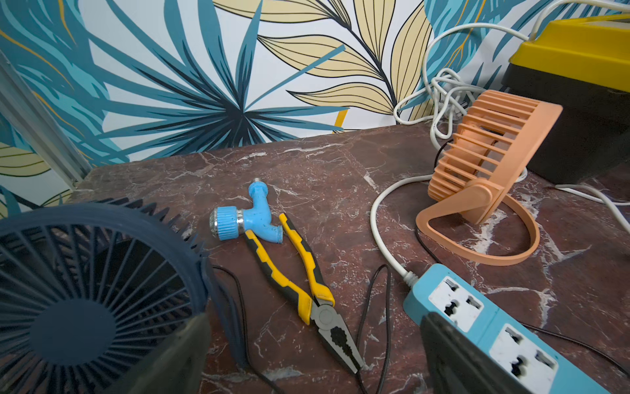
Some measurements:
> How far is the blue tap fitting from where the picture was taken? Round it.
~27 cm.
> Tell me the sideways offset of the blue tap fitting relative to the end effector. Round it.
Left 7 cm.
